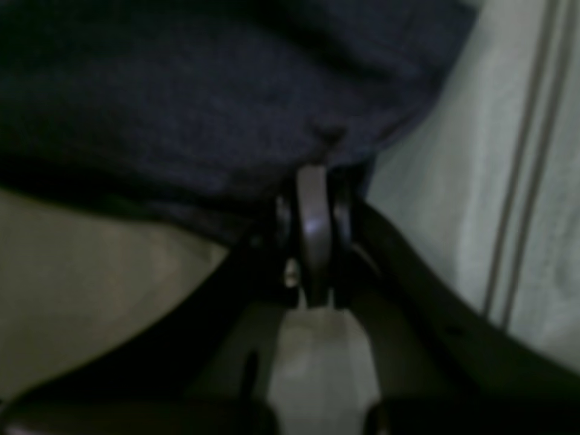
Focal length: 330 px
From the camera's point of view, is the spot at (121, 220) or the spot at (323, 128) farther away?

spot at (121, 220)

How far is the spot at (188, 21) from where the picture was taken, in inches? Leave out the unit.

5.2

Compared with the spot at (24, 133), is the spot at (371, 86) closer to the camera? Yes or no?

yes

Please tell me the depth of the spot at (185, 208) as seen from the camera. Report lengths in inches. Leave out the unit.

5.5

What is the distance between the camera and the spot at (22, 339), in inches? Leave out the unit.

6.9

